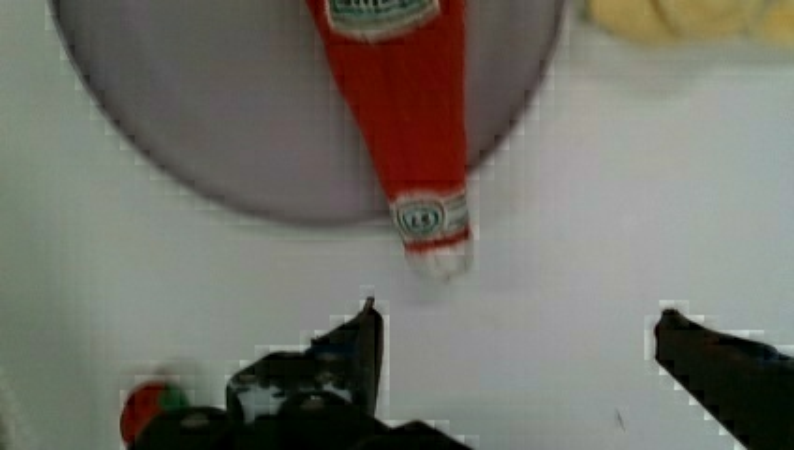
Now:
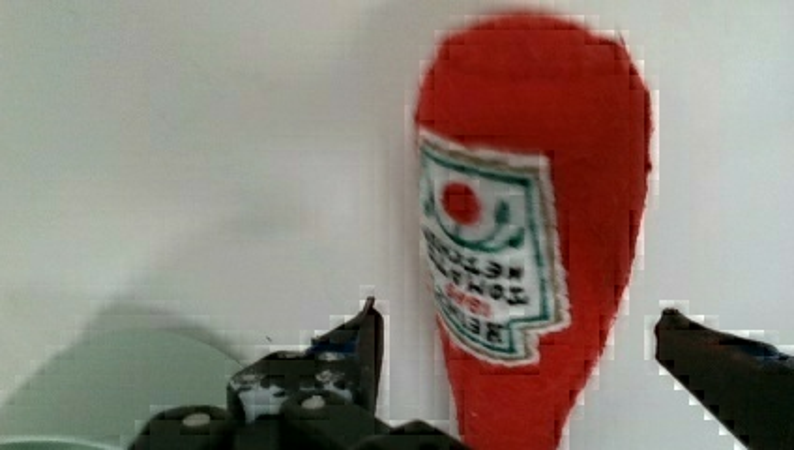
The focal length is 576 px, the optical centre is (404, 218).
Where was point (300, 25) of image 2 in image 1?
out of view
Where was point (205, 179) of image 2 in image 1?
out of view
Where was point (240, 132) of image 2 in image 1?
out of view
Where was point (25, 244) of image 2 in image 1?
out of view
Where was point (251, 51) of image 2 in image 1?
out of view
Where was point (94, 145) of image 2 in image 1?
out of view
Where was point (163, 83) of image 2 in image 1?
out of view
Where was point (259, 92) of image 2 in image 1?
out of view
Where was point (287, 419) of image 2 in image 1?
on the gripper
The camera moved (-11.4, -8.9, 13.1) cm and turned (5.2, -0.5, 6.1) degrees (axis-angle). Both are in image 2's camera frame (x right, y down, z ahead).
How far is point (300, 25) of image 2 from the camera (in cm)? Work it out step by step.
Same point in image 1: out of view, so can't triangulate
Depth by eye ~ 20.9 cm
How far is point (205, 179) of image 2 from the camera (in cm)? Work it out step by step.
Same point in image 1: out of view, so can't triangulate
Depth by eye ~ 22.2 cm
